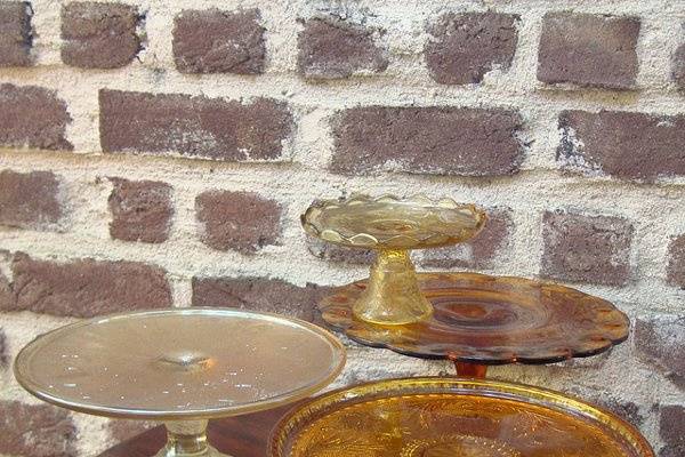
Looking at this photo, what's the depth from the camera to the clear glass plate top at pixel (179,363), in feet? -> 4.2
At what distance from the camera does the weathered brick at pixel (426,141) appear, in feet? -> 5.6
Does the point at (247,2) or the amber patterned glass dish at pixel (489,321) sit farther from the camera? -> point at (247,2)
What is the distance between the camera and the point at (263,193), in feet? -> 5.7
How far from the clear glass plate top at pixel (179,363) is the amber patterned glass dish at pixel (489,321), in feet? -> 1.1
